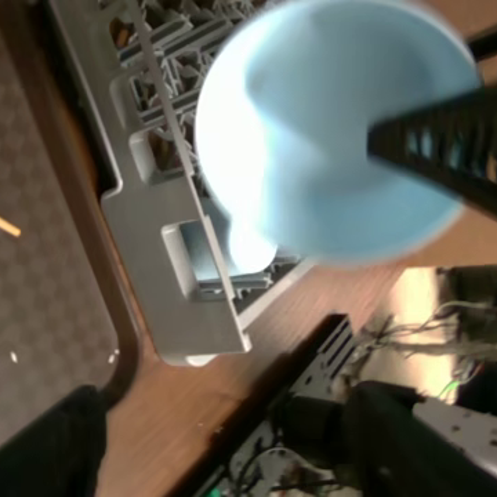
How far vertically does the small light-blue cup near column 332, row 64 sit from the gripper's forward line, in the gripper's own frame in centimetres? Count down as positive.
Answer:
-5.9
How far away does the small light-blue cup near column 332, row 64 sit from the point where this was shot in centimetres?
Answer:
19.8
can u tell if the small light-blue cup near column 332, row 64 is left or right of gripper
Answer:
right
